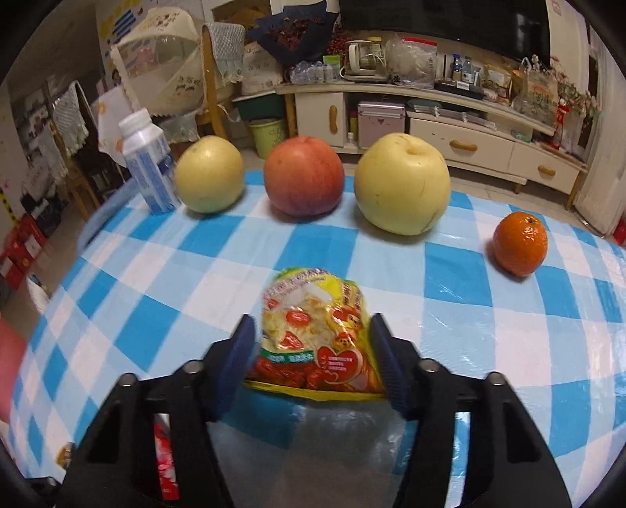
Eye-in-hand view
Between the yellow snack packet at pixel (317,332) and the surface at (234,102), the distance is one thousand four hundred eighty-four millimetres.
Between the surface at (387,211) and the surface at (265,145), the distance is one thousand three hundred forty-nine millimetres.
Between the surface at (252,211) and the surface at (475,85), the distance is one thousand three hundred thirty millimetres.
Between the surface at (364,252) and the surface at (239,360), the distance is one hundred twenty-eight millimetres.
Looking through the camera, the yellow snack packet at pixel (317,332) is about one hundred eight millimetres away.
